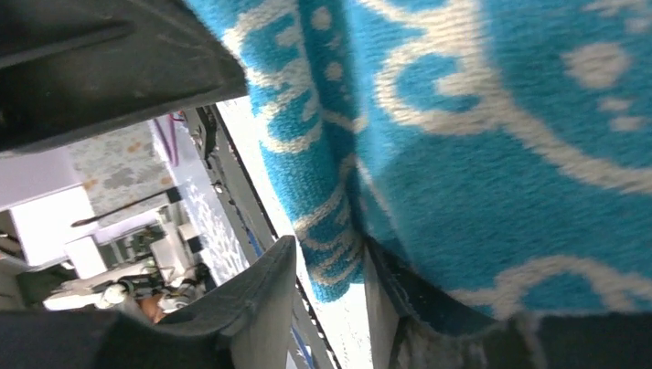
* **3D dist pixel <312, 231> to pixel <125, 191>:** 208.3 cm
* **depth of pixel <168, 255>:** 96.6 cm
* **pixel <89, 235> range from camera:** 244.7 cm
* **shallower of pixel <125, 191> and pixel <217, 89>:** pixel <217, 89>
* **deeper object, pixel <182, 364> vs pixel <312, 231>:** pixel <312, 231>
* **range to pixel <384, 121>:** 9.9 cm
